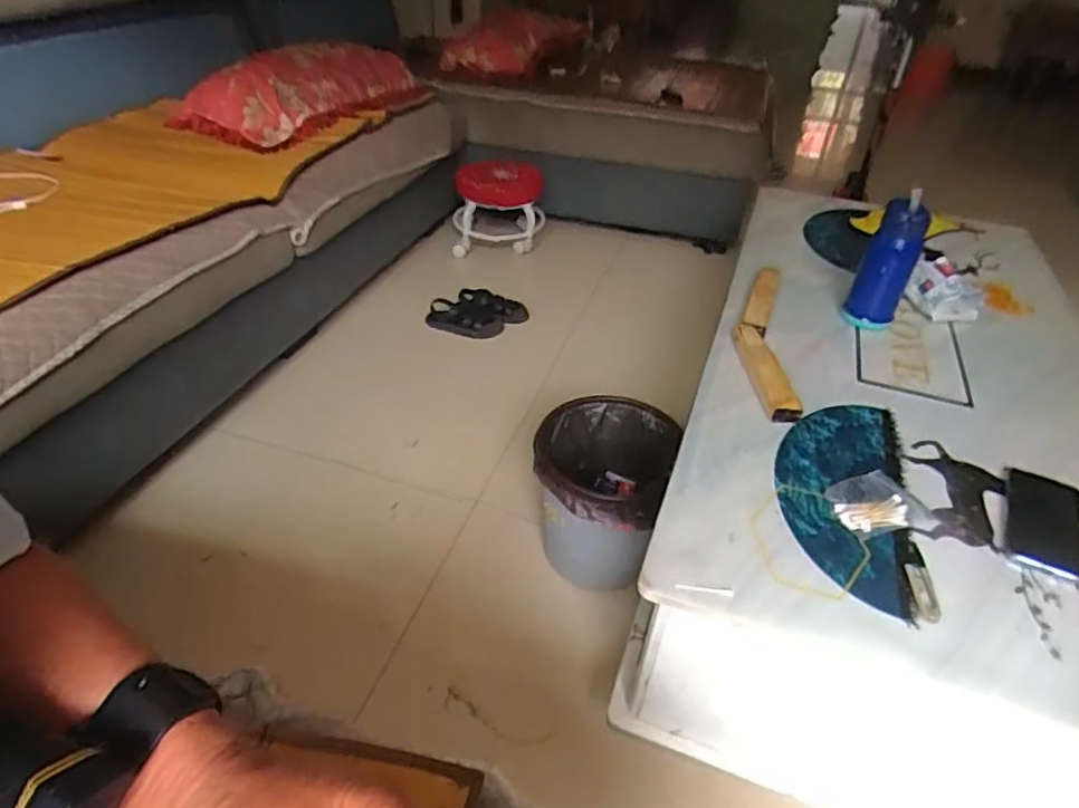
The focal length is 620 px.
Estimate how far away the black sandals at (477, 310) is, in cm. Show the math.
Opposite edges: (433, 299), (523, 323)
Actual size ~ 25.8 cm
Size in pixels = sqrt((523 - 433)**2 + (323 - 299)**2) = 93 px
Distance from the camera = focal length * actual size / size in pixels = 620 * 25.8 / 93 = 172.0 cm
